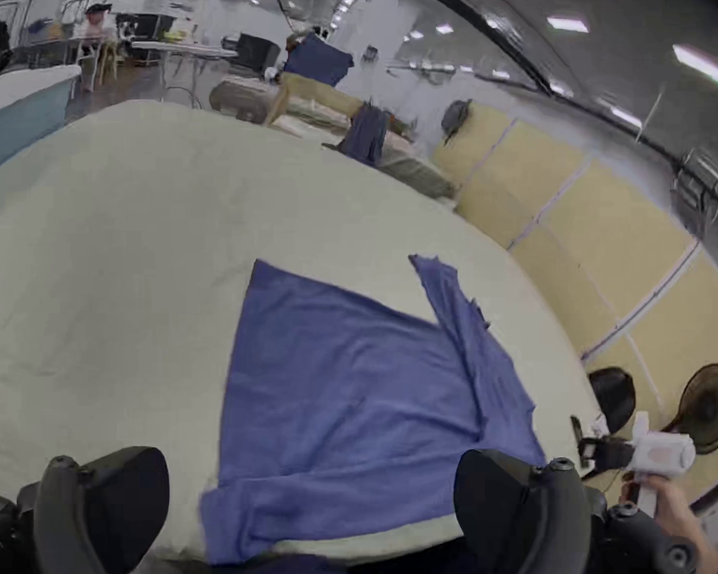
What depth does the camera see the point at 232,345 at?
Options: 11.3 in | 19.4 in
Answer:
11.3 in
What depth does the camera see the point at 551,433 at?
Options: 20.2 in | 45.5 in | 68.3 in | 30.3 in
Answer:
20.2 in
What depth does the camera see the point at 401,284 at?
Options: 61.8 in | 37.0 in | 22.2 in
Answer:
22.2 in
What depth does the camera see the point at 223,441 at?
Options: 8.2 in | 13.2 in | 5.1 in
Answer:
8.2 in
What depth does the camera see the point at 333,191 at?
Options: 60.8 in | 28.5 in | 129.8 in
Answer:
28.5 in
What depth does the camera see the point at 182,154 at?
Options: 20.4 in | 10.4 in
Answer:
20.4 in
